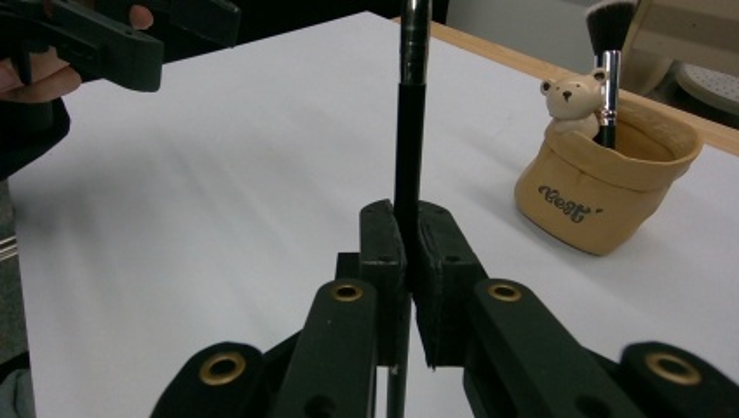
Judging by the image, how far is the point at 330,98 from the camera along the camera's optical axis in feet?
1.336

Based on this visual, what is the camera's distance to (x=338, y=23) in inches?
22.79

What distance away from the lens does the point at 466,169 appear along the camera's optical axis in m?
0.315

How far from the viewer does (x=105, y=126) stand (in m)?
0.372

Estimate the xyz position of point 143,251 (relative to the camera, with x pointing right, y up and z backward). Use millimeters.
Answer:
(-152, -29, -256)

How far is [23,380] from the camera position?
1.035 feet

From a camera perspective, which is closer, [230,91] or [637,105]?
[637,105]

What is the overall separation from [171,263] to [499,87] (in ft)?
1.200

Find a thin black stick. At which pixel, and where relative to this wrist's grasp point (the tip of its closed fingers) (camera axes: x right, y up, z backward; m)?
[410, 114], offset (0.001, 0.028, 0.026)

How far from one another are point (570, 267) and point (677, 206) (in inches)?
4.52

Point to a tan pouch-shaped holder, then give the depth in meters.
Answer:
(602, 192), 0.216 meters

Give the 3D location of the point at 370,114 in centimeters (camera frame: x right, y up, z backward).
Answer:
(0.2, 9.6, -38.2)

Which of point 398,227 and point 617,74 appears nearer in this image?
point 398,227

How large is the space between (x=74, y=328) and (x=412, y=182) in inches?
9.05

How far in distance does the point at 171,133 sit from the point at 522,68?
1.414 ft

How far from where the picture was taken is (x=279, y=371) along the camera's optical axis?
0.207 ft

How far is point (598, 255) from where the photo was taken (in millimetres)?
247

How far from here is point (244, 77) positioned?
0.446m

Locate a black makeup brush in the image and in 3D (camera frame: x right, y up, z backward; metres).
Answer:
(605,53), at (0.146, 0.096, -0.232)

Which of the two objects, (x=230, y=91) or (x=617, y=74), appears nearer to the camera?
(x=617, y=74)
